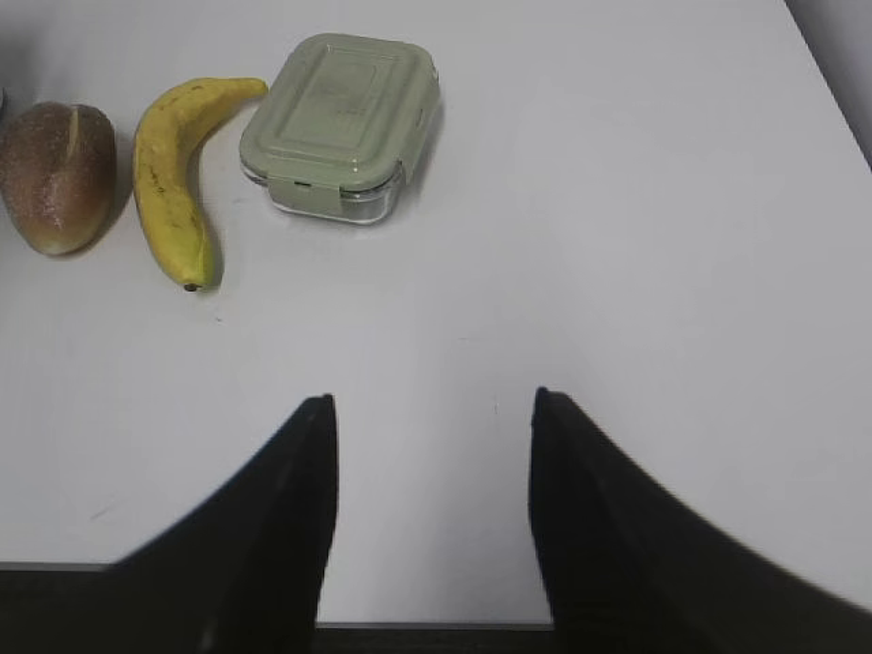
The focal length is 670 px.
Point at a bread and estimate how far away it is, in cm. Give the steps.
Location: (55, 176)
Edge pixels: (58, 102), (58, 255)
Size in pixels = 255 - 102 = 153 px
Actual size ~ 9.9 cm
Distance from the camera = focal length * actual size / size in pixels = 670 * 9.9 / 153 = 43.4 cm
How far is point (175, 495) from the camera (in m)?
0.349
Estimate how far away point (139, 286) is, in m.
0.426
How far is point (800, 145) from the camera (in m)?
0.502
